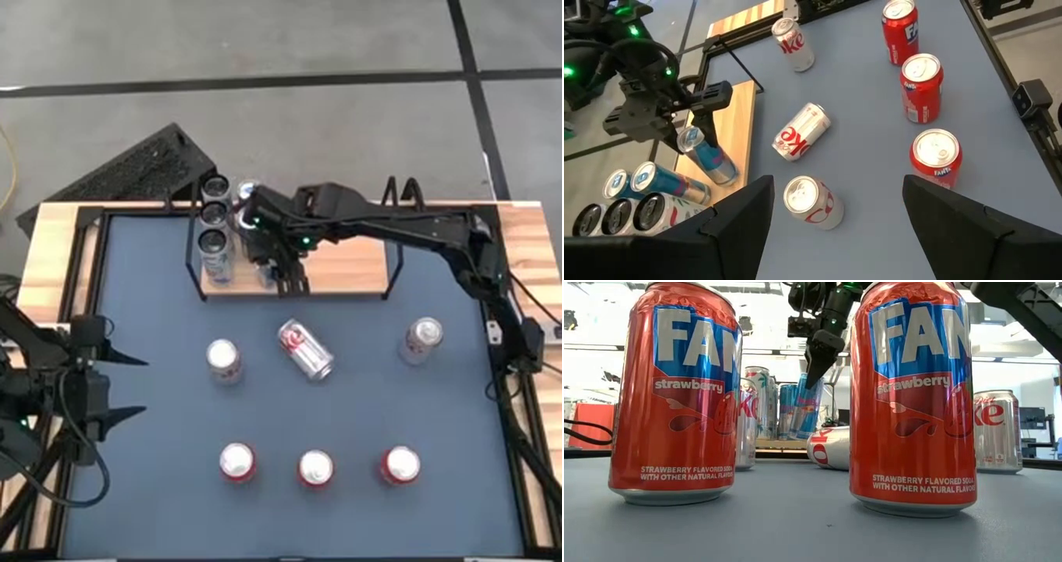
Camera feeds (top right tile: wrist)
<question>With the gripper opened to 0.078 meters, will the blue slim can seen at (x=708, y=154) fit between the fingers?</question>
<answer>Yep.</answer>
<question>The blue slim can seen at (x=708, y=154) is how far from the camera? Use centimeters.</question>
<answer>41.7</answer>
